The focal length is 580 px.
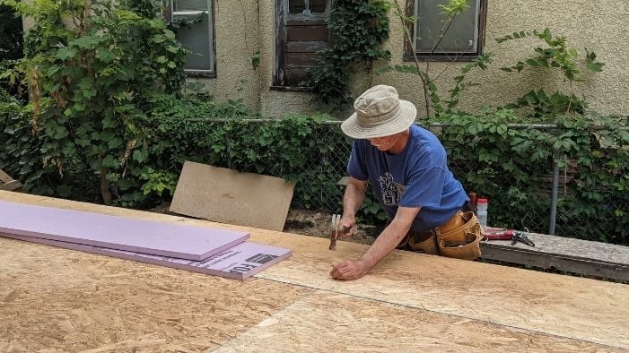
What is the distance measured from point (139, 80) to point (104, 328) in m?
4.81

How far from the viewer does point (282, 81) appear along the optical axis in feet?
23.8

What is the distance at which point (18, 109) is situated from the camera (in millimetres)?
6979

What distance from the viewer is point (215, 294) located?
7.27ft

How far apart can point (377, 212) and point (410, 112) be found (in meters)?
2.94

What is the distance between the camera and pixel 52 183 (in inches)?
276

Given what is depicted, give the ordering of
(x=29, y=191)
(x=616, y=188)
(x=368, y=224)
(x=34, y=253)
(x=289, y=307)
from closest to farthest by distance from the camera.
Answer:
(x=289, y=307) → (x=34, y=253) → (x=616, y=188) → (x=368, y=224) → (x=29, y=191)

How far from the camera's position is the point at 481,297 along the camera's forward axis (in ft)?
7.11

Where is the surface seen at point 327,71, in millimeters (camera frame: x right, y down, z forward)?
(147, -1224, 6692)

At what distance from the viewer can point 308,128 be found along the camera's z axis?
5681 millimetres

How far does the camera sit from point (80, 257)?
8.80 feet

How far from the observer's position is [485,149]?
16.7 ft

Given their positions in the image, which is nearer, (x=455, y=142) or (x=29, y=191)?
(x=455, y=142)

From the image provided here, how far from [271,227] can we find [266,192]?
1.24 feet

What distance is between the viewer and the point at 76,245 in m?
2.82

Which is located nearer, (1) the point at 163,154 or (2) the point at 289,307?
(2) the point at 289,307

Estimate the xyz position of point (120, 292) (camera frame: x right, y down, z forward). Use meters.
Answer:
(-0.74, 0.45, 2.24)

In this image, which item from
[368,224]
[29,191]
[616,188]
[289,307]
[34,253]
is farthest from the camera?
[29,191]

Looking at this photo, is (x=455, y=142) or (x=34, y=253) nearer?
(x=34, y=253)

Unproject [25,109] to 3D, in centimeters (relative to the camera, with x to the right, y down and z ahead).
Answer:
(-335, -78, 677)

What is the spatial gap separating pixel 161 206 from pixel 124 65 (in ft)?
5.40

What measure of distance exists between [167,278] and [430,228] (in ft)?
4.57

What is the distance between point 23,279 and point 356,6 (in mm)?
4987
